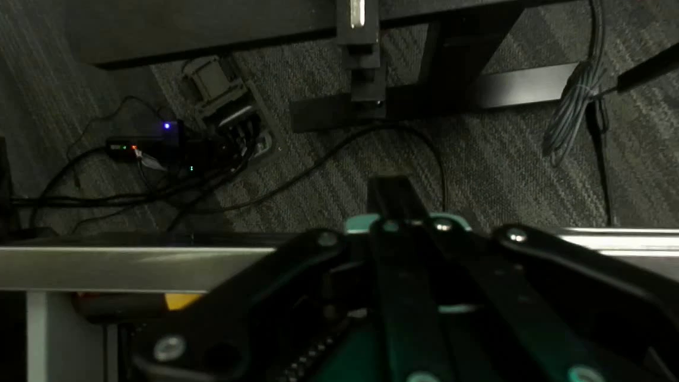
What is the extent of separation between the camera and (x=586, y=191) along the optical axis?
0.949 metres

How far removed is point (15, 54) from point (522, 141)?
1.384 metres

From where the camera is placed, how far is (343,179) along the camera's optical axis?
1.031 meters

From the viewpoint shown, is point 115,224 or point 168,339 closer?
point 168,339

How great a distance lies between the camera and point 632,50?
955mm

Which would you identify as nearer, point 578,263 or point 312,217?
point 578,263

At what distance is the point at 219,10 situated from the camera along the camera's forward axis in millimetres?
270

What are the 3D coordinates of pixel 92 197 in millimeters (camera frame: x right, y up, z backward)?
(-652, -16, -1134)

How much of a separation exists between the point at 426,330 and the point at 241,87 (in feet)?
3.414

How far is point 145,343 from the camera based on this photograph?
87mm

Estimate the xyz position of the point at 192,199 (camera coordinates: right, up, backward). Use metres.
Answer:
(-0.370, -0.022, -1.083)

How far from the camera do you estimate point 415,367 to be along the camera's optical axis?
74mm

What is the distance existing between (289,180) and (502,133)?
50.2 cm

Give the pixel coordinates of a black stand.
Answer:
[357, 70]

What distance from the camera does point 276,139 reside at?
1.060 m

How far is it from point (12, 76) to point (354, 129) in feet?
3.277

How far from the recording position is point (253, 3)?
268mm

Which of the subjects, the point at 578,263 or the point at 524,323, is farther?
the point at 578,263
